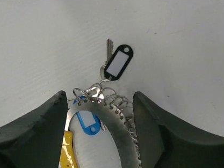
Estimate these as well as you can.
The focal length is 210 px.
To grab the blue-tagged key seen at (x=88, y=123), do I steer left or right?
left
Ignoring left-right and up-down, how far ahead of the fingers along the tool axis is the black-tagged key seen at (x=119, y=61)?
8.9 cm
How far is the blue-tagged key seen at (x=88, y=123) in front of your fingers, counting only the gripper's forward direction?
2.8 cm
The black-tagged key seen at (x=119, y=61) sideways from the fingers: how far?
right 2.1 cm
